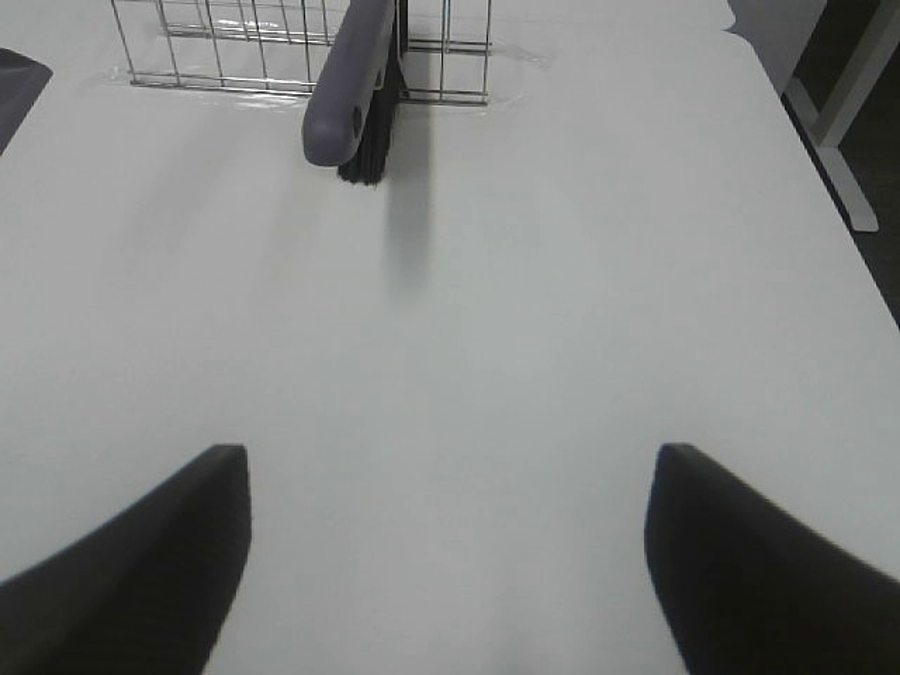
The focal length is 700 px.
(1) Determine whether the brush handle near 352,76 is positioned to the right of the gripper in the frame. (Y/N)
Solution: N.
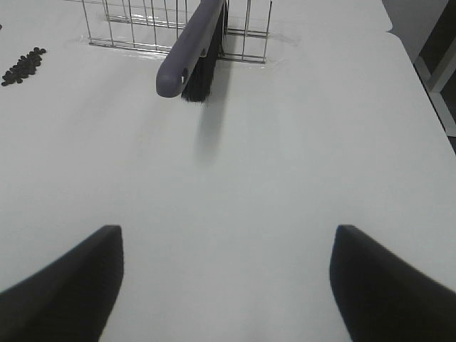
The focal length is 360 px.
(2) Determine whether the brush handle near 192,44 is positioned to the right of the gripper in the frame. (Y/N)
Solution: N.
